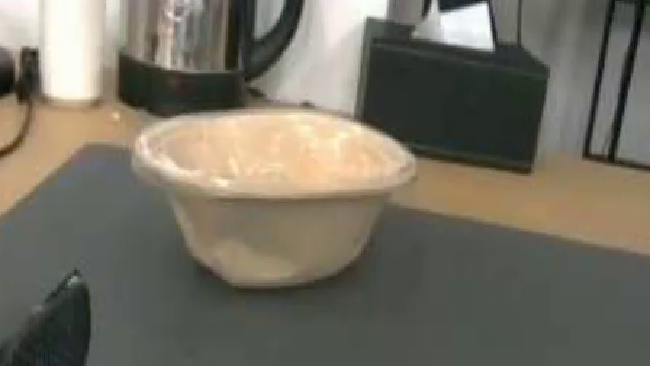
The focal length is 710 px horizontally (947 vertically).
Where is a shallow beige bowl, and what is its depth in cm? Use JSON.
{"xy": [274, 195], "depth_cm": 41.2}
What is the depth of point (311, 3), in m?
0.889
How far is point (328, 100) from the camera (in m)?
0.918
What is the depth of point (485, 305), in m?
0.508
